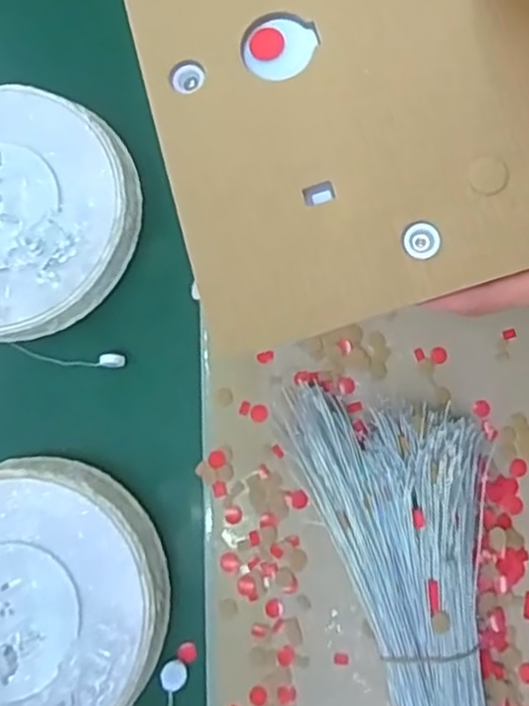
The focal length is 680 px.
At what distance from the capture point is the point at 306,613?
0.58 meters

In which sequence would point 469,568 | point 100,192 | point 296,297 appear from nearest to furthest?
point 296,297, point 469,568, point 100,192

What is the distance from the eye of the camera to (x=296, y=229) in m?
0.24

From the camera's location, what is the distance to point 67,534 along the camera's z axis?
0.58 m

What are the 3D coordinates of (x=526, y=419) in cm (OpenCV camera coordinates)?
(21.4, 5.2, 55.3)

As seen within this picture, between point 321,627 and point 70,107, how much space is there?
468mm

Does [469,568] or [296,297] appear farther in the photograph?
[469,568]

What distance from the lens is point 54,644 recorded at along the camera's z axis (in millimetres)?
561

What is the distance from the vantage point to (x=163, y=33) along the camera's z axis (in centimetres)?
25.9

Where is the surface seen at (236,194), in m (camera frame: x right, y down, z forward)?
(-0.010, -0.059, 0.250)

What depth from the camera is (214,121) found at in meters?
0.25

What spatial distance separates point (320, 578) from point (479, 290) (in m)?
0.40

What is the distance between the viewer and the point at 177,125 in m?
0.26

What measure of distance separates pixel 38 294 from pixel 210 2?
37.3 cm

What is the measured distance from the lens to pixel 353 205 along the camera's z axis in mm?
241

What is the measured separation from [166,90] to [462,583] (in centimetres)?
42.0

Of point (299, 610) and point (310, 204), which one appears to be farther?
point (299, 610)

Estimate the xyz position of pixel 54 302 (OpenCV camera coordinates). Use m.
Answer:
(-0.167, -0.046, 0.586)

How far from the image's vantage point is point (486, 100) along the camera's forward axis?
230mm

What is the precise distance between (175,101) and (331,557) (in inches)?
16.44

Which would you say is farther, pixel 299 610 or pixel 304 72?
pixel 299 610

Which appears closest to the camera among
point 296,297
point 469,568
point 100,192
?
point 296,297

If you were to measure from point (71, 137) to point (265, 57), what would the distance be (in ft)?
1.25
